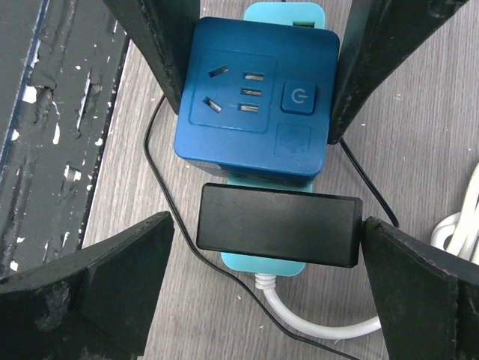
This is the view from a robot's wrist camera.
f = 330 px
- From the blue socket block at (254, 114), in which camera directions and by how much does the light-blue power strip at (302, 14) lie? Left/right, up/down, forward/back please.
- Right 0.021 meters, up 0.054 meters, forward 0.029 meters.
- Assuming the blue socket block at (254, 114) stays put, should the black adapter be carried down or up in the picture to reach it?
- Up.
